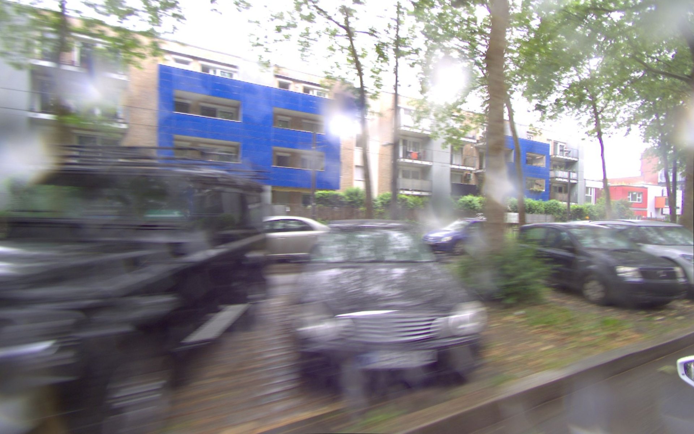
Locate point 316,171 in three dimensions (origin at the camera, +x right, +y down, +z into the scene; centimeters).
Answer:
(-261, -355, 2766)

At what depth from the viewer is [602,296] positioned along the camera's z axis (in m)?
6.71

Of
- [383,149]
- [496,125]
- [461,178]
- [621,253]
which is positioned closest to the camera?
[496,125]

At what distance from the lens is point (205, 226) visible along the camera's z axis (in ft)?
9.72

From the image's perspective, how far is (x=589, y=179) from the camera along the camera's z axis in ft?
177

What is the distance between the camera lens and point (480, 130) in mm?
6264

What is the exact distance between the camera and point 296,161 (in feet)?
93.5

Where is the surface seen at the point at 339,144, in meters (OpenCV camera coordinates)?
(-0.86, -6.20, 30.45)

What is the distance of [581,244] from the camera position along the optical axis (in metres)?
7.08

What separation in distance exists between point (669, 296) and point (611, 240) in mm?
1236

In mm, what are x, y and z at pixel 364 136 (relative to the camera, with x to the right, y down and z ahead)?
(604, -3185, 14240)

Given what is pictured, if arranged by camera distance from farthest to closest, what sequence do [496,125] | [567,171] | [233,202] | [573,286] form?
[567,171] → [573,286] → [496,125] → [233,202]

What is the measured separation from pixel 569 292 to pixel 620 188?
60.6 m

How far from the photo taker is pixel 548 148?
46.0 m

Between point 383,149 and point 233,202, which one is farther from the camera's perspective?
point 383,149

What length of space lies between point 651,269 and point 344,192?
20.0 metres

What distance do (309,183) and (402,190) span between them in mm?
10380

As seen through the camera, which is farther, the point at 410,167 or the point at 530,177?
the point at 530,177

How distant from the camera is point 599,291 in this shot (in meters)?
6.61

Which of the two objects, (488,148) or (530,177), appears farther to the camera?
(530,177)

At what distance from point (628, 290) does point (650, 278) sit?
0.39 meters

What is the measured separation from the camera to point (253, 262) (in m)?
4.85

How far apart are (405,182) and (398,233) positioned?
26491 mm
